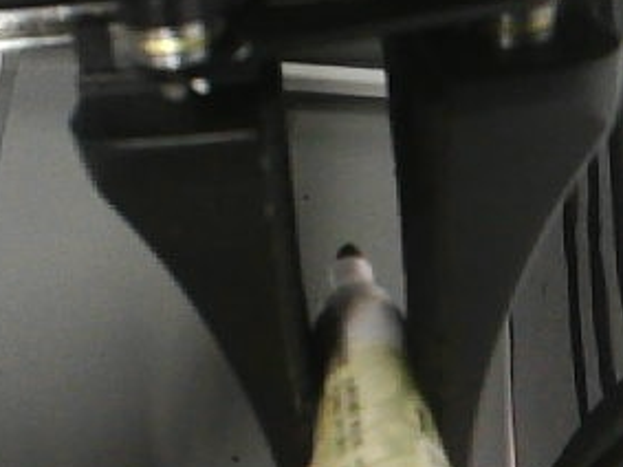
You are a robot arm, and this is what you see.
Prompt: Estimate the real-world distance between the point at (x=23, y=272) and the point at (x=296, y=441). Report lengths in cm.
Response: around 113.6 centimeters

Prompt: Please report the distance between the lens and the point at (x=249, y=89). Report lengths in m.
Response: around 0.116 meters

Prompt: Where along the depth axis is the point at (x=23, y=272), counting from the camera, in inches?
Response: around 48.6 inches

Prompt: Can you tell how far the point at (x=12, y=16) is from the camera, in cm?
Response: around 12.5 centimeters

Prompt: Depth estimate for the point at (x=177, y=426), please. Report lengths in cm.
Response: around 114.8 centimeters

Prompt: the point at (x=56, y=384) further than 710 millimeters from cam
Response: yes

